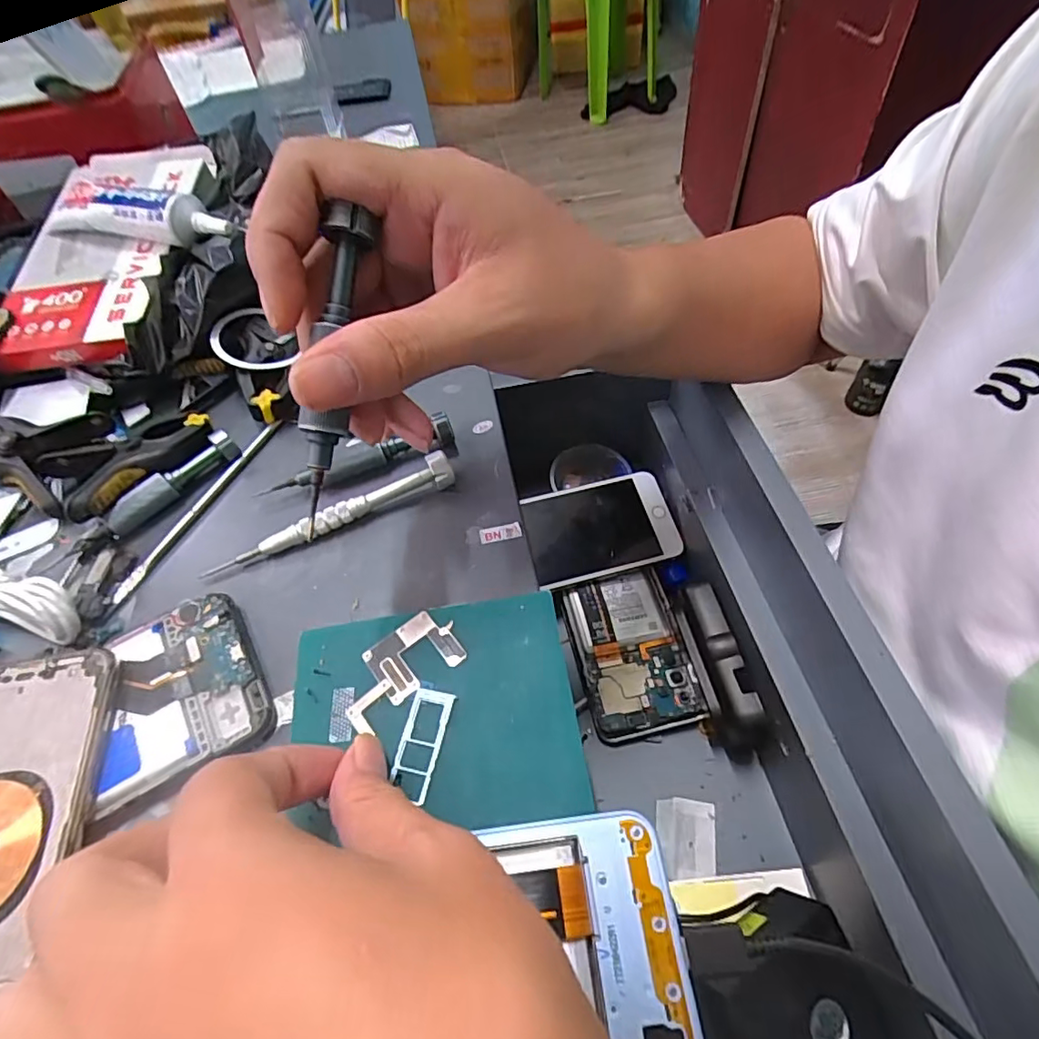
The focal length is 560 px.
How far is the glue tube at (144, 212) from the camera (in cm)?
35.8
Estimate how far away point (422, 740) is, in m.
0.204
